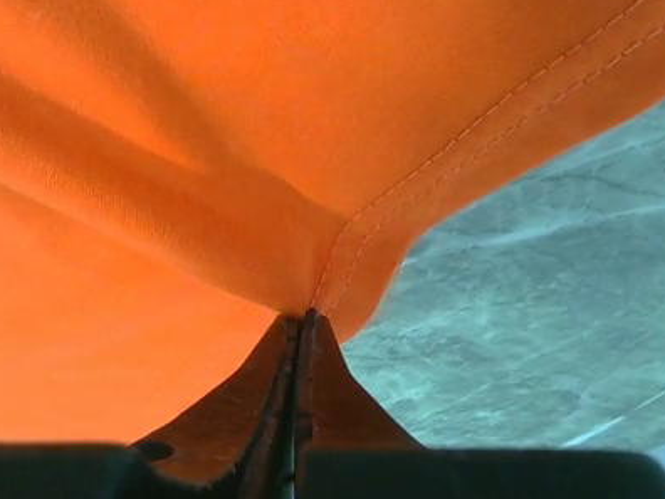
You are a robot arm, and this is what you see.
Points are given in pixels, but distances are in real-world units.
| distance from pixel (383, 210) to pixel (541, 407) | 13.4 cm. |
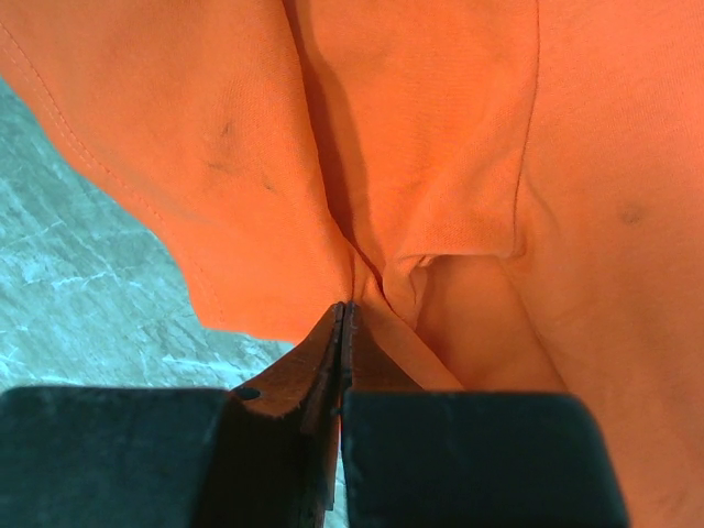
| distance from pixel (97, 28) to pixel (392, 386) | 16.0 cm. |
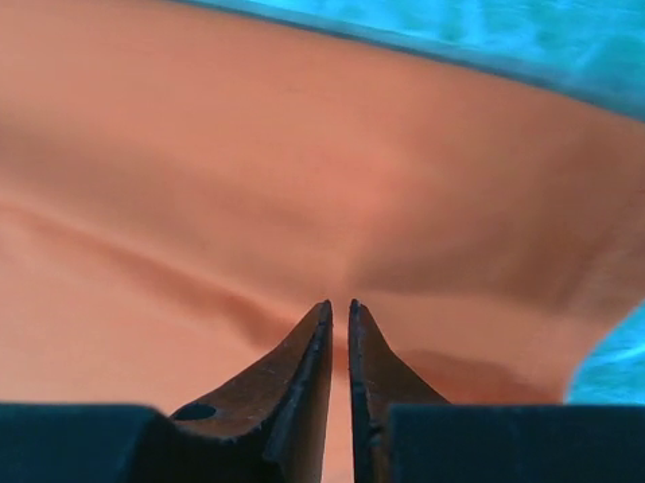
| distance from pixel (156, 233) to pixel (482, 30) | 11.2 cm. |
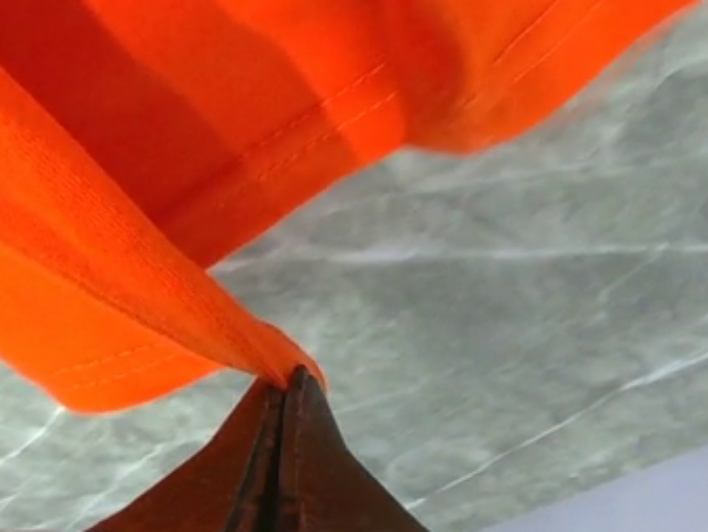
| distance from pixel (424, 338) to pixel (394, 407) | 3.2 cm. |
